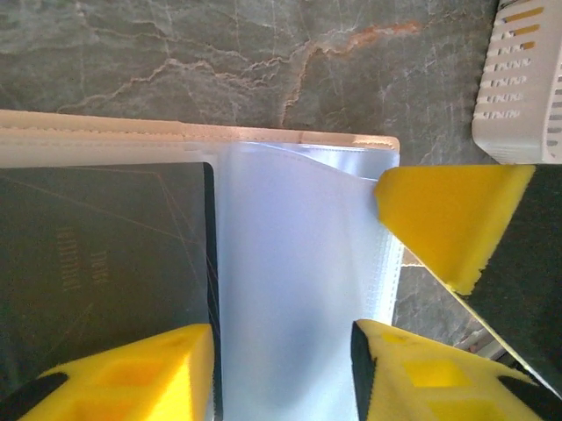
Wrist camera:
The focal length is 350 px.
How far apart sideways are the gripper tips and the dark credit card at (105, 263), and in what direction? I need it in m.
It's 0.046 meters left.
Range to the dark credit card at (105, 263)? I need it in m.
The camera is 0.089 meters from the dark credit card at (105, 263).
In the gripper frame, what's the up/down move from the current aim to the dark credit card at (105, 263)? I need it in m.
I'd say 0.021 meters up.
